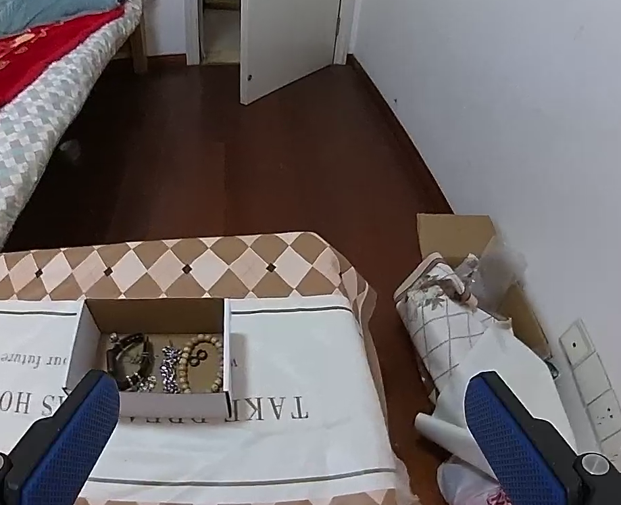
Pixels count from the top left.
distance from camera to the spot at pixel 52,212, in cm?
126.7
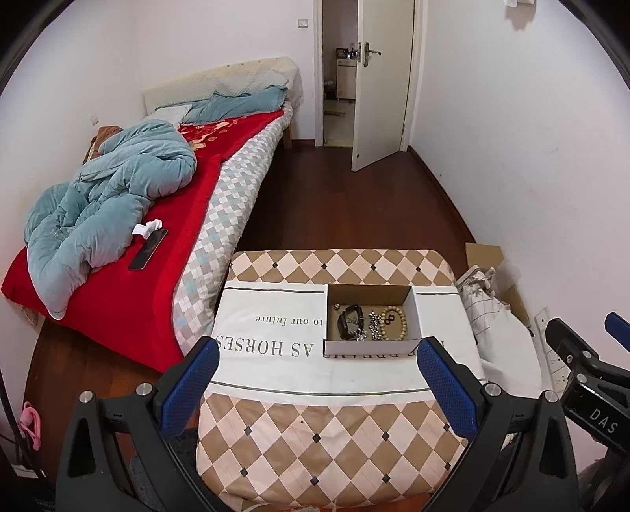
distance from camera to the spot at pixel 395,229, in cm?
137.9
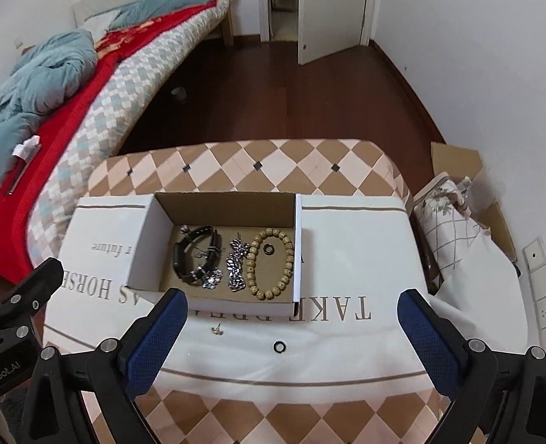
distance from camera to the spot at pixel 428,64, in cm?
95.0
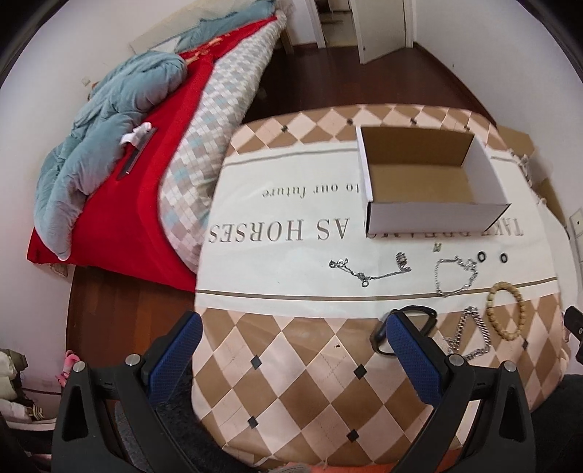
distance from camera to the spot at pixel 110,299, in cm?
92.6
